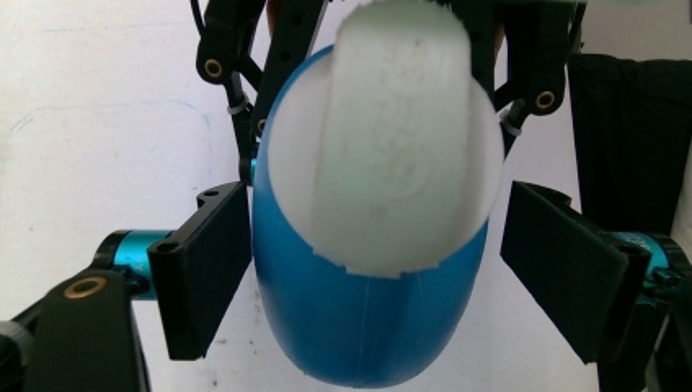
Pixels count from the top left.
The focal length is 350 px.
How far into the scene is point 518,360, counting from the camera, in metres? Maybe 0.263 m.
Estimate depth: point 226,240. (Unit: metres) The depth is 0.088 m.
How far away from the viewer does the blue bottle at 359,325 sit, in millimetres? Its depth is about 80 mm.
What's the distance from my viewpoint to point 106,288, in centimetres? 6.3 cm.
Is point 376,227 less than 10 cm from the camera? yes
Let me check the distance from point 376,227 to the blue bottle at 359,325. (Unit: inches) The distance is about 1.1 in.
